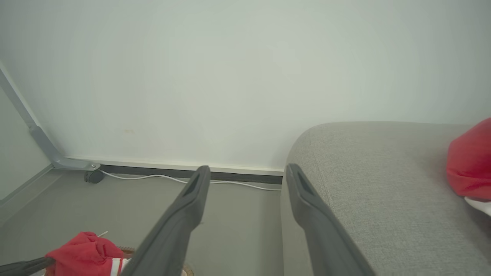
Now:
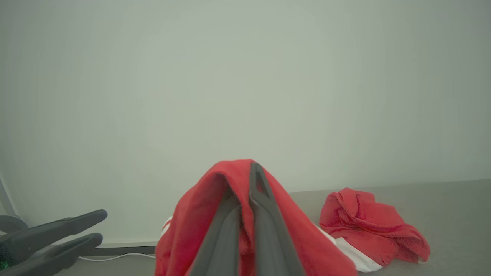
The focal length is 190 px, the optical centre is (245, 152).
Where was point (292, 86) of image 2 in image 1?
out of view
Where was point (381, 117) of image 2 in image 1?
out of view
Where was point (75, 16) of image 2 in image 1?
out of view
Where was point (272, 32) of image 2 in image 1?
out of view
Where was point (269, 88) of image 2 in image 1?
out of view
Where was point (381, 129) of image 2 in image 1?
out of view
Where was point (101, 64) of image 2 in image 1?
out of view
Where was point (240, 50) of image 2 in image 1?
out of view
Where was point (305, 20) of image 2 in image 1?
out of view
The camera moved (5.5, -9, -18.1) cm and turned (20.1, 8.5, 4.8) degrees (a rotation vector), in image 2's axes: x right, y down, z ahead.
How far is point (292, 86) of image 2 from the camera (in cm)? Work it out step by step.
In image 1: out of view, so can't triangulate
Depth ≈ 67.5 cm
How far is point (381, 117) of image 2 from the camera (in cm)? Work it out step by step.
In image 1: out of view, so can't triangulate
Depth ≈ 71.8 cm
